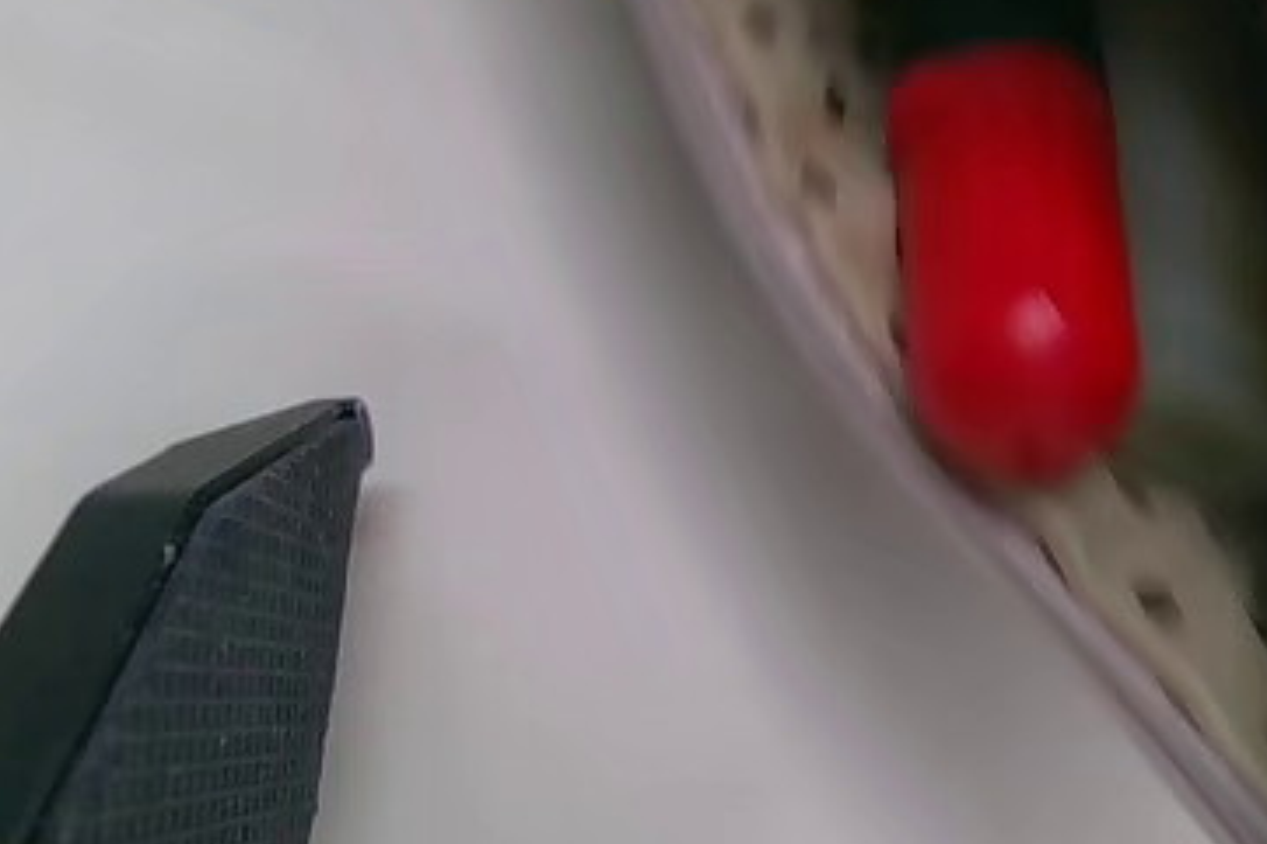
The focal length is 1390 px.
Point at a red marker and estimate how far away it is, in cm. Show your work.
Location: (999, 120)
Edges: (899, 73), (1091, 54)
Apparent size = √((1091 - 899)² + (73 - 54)²) = 193 px
Actual size ≈ 1.5 cm
Distance = focal length · actual size / apparent size = 1390 · 1.5 / 193 = 10.8 cm
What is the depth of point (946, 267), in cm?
9.6
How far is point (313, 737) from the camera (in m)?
0.09
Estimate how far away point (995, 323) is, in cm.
9.3
